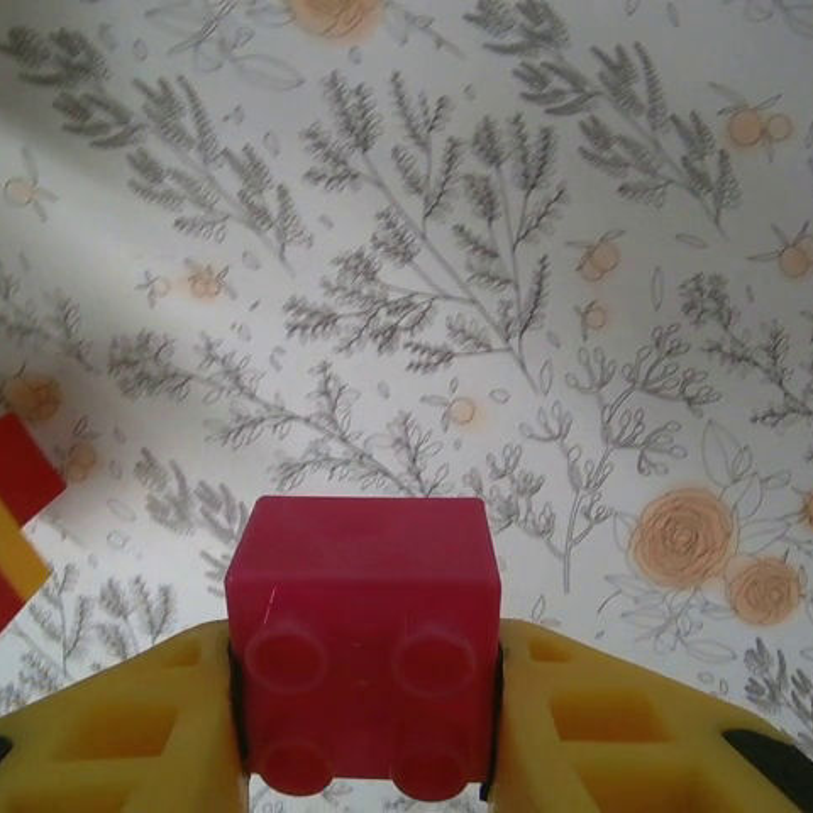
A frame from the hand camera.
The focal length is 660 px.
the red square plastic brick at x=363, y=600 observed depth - 0.07 metres
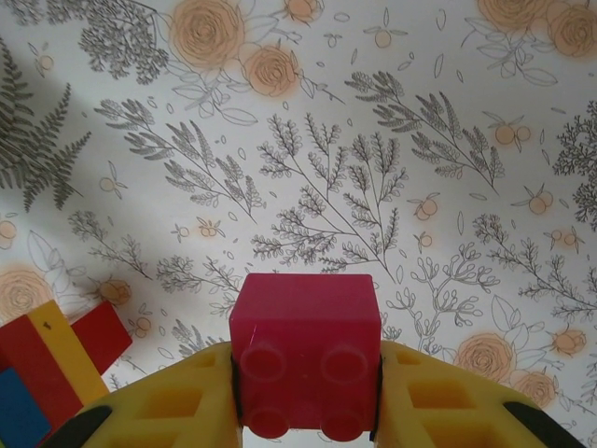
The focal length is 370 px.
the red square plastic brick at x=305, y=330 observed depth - 0.07 metres
